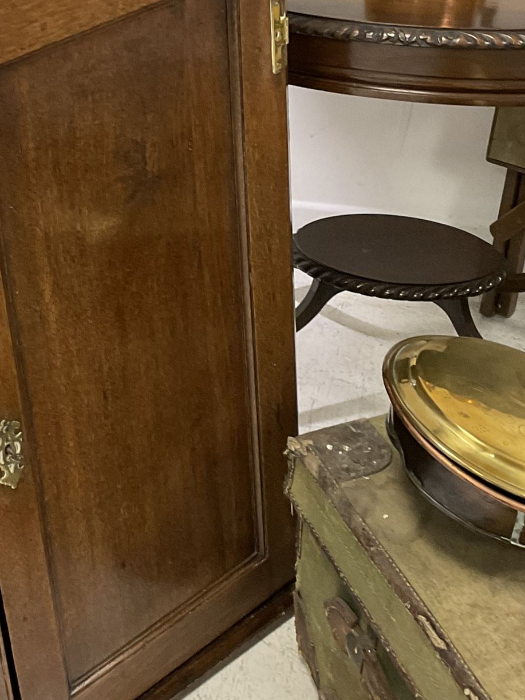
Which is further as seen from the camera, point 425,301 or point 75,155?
point 425,301

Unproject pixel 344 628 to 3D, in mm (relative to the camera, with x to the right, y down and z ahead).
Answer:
(94, 325, 1316)

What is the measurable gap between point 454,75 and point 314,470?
1.74 feet

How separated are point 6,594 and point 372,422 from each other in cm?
48

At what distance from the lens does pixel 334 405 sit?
209cm

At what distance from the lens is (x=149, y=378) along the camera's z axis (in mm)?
1286

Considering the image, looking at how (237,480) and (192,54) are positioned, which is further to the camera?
(237,480)

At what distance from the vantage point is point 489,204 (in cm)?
244

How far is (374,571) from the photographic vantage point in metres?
1.21

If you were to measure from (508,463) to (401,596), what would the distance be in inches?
7.0

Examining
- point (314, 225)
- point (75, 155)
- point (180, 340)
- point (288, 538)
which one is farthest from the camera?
point (314, 225)

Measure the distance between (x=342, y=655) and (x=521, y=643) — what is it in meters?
0.34

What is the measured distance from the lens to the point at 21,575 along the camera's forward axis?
122cm

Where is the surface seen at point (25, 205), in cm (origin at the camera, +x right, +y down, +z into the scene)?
(-23, -14, 105)

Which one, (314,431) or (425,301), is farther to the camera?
(425,301)

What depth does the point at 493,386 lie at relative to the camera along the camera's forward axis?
1216mm

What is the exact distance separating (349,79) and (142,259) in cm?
42

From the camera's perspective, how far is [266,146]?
1.26m

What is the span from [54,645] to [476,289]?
36.5 inches

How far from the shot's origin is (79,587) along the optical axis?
1.32 m

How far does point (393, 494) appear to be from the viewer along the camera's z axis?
1256 millimetres

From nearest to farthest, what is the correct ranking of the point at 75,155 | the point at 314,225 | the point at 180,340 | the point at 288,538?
the point at 75,155 → the point at 180,340 → the point at 288,538 → the point at 314,225

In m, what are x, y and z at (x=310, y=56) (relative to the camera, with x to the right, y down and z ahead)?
(0.06, -0.39, 1.41)
